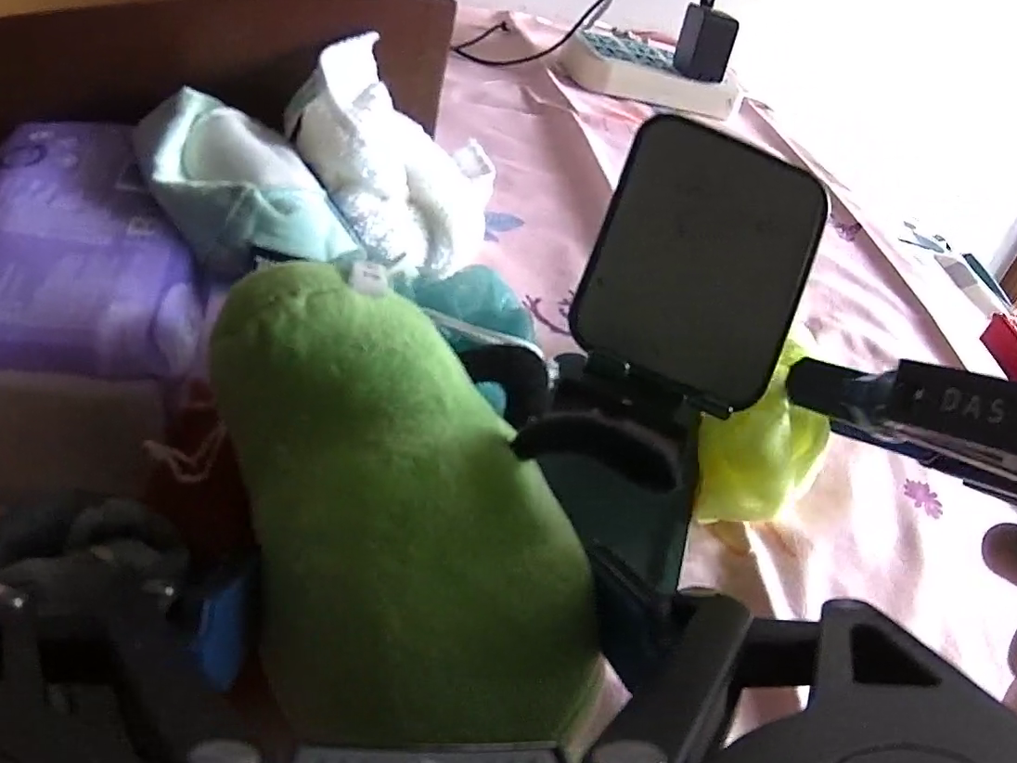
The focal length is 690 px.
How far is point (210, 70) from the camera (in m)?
0.261
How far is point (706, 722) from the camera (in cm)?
6.6
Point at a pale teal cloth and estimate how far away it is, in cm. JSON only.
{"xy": [224, 190], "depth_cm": 20.9}
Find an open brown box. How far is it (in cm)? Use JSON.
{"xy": [131, 5], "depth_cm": 22.9}
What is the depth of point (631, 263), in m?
0.210
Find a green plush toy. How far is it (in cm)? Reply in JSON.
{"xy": [400, 506], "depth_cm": 12.7}
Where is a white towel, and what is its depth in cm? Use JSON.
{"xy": [381, 172], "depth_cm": 26.3}
